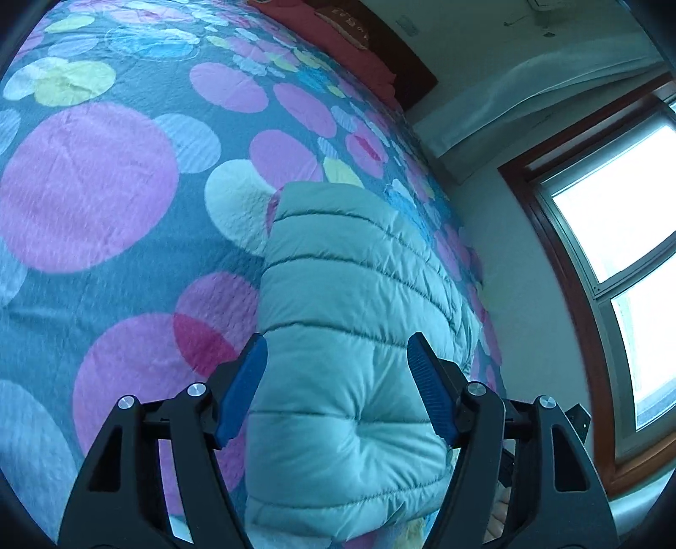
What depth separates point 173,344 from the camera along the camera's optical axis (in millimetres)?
134

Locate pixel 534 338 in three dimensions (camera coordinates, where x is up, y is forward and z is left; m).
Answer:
(-0.194, 0.590, -0.579)

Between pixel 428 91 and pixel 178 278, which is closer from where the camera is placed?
pixel 178 278

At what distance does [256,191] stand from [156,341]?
17.6 cm

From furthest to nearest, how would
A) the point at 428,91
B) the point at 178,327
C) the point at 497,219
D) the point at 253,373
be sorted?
the point at 428,91
the point at 497,219
the point at 178,327
the point at 253,373

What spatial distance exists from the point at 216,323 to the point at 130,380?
0.07m

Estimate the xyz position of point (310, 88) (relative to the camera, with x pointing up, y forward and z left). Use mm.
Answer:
(422, 481, 63)

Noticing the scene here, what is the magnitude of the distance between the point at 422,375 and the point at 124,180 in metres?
0.23

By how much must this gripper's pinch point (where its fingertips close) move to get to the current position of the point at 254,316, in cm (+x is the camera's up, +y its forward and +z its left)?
(0.1, 5.9, 6.4)

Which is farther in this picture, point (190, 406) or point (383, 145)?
point (383, 145)

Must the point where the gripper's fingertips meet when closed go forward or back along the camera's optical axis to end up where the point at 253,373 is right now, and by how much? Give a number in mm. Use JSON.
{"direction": "back", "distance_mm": 38}

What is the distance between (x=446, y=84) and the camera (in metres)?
1.36

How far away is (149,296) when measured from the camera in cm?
13.4

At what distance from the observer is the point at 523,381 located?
56.7cm

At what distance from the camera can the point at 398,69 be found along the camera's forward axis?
1.29 metres

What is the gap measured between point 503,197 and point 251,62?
93.3 centimetres

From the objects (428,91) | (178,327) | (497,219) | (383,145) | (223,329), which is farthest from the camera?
(428,91)

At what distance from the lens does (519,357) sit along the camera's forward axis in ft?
1.99

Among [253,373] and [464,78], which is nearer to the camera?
[253,373]

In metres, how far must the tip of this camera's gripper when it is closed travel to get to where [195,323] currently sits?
0.10

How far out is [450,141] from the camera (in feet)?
2.58

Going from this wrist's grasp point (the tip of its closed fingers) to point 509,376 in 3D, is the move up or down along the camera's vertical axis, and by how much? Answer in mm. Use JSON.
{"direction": "down", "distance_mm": 271}

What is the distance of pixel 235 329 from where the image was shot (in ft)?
0.57

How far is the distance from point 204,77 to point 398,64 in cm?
161.4

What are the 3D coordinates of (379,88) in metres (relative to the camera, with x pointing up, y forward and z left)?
(0.958, 1.094, -0.213)

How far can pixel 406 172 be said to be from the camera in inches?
26.75

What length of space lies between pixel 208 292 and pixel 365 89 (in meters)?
1.19
